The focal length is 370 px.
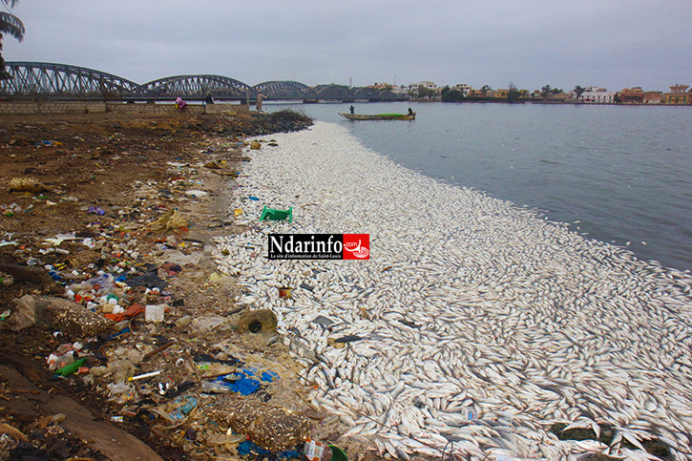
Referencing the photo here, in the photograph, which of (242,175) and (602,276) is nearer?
(602,276)

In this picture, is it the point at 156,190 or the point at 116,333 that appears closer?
the point at 116,333

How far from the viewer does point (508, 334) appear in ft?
19.0

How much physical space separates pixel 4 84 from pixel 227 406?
42.8 meters

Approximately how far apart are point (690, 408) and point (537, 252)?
4.92 metres

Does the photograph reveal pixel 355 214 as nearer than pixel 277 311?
No

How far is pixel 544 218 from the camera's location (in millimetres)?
12258

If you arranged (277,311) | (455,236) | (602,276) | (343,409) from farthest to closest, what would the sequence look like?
(455,236), (602,276), (277,311), (343,409)

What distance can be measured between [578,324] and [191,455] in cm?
594

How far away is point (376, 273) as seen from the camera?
7723 mm

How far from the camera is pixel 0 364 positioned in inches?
149

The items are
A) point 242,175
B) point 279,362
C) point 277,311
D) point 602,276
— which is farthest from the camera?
point 242,175

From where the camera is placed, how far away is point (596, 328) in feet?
19.9

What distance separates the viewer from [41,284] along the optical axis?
5566mm

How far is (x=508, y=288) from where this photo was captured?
7211 millimetres

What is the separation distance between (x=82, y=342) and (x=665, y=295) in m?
9.87

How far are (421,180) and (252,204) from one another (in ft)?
28.2

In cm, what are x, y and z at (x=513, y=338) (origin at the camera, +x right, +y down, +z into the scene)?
(256, 164, 570)

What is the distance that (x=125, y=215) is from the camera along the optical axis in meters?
9.12

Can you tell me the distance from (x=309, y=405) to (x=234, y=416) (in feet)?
2.75

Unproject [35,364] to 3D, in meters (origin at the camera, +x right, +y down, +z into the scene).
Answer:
(-3.44, 1.48, 4.15)

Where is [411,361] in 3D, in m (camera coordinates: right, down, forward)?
(0.89, 1.76, 5.04)

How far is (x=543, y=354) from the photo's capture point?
17.7 feet
